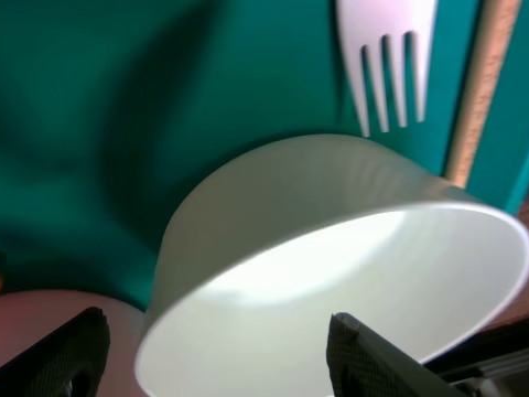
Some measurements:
Input: Check the distance from my fingertips to the white cup at pixel 312,231. (Unit: millimetres) Roughly is fine.
Output: 40 millimeters
